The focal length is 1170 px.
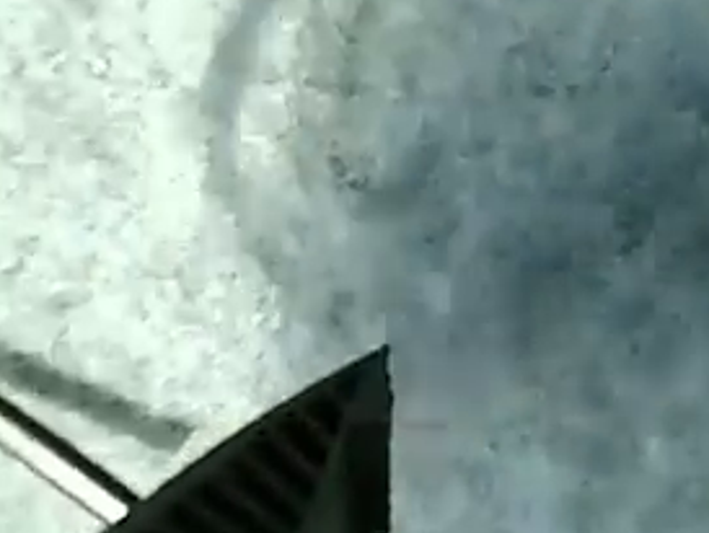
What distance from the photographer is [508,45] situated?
0.383ft

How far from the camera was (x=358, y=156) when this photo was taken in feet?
0.405

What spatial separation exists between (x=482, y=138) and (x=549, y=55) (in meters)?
0.011

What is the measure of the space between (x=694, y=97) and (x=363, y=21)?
3.6 cm

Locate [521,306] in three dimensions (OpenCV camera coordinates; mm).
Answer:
(19, 5, 134)

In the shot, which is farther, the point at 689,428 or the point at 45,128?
the point at 689,428

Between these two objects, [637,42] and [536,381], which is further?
[536,381]

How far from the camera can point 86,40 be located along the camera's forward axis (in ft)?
0.381

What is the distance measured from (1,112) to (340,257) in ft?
0.125

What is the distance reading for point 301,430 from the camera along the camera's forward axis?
0.115 meters

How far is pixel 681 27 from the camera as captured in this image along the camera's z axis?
116mm

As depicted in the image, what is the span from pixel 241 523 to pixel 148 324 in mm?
38

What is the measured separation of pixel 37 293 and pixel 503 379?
5.4cm

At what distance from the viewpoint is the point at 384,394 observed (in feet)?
0.392

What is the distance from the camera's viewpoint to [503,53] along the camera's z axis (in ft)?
0.385

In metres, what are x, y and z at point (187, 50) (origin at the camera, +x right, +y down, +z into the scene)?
(-0.016, -0.021, 0.117)

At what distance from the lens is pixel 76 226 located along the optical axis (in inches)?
5.03

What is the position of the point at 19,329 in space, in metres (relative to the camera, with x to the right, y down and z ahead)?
(-0.037, 0.007, 0.135)

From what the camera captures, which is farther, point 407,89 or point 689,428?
point 689,428

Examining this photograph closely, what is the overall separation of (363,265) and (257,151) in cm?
1.8

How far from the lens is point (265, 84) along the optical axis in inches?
4.68
